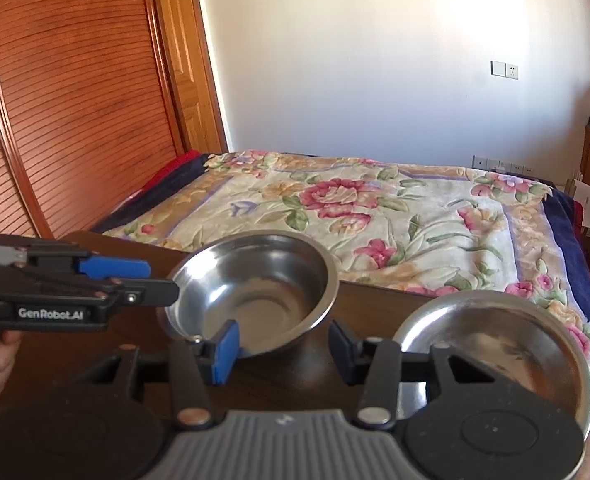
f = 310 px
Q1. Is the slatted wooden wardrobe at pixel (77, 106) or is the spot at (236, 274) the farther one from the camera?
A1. The slatted wooden wardrobe at pixel (77, 106).

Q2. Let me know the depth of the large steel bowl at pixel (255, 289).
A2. 19.8cm.

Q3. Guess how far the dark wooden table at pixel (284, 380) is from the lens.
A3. 18.3cm.

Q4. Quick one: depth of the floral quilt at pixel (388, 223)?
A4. 82.2cm.

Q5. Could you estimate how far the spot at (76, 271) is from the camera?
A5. 17.8cm.

